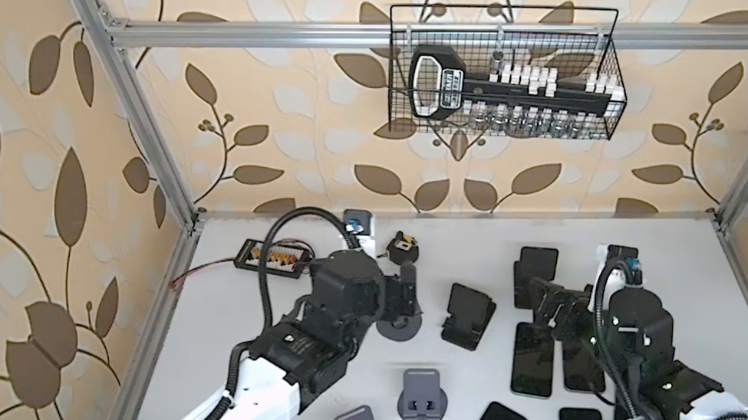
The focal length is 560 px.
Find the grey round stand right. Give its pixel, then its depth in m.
(422, 402), 0.900 m
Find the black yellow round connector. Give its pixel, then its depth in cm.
(400, 242), 114.7 cm
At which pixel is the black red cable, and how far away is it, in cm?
(210, 264), 114.9 cm
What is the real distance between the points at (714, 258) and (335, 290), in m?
0.909
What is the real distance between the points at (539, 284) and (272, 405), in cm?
42.0
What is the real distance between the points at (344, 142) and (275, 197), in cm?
22.6
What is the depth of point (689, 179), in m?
1.193
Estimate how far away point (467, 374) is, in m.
1.010
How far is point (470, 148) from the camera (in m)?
1.134
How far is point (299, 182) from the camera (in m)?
1.202
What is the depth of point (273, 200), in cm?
124.2
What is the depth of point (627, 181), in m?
1.194
